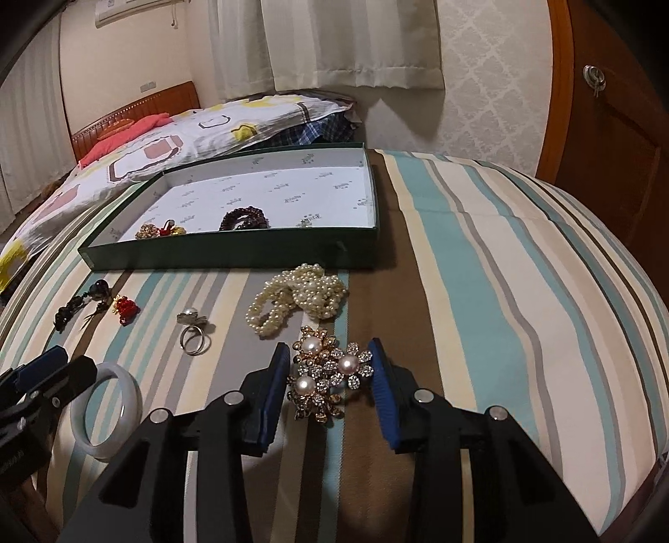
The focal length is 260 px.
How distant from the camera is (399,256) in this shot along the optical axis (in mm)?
187

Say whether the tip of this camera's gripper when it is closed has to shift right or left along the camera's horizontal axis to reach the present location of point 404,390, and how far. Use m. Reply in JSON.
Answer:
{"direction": "right", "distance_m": 0.027}

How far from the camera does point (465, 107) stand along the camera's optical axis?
1.798ft

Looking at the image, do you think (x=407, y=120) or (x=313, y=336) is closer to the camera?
(x=313, y=336)

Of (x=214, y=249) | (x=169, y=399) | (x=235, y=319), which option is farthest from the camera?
(x=214, y=249)

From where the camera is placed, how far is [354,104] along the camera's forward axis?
0.818 metres

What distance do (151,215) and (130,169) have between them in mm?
468

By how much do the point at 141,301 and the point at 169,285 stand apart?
0.030m

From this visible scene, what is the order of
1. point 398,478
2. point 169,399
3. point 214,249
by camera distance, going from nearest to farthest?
1. point 398,478
2. point 169,399
3. point 214,249

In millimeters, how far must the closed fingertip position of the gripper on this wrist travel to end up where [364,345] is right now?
22

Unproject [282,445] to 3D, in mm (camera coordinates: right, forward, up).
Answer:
(-20, 102, -74)

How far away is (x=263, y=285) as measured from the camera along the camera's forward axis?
177mm

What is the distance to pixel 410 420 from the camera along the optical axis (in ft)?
0.230

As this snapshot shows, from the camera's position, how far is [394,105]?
2.368 ft

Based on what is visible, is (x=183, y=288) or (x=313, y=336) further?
(x=183, y=288)

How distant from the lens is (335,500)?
0.267 feet

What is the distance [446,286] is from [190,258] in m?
0.196

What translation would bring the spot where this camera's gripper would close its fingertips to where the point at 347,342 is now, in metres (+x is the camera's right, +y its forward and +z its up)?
(0.011, 0.010, 0.006)

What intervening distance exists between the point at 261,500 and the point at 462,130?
2.975ft

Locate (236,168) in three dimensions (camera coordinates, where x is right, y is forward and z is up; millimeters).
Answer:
(-131, 331, 173)

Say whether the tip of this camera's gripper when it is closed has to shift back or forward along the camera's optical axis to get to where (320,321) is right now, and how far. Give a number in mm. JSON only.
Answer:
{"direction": "forward", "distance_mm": 22}

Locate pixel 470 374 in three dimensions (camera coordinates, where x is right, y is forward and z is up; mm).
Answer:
(78, 117, -47)

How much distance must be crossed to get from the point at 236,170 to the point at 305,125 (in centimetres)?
59.7

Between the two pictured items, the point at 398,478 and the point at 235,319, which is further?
the point at 235,319

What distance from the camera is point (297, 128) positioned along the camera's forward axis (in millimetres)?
780

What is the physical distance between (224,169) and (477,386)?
394mm

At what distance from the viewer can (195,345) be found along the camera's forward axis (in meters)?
0.143
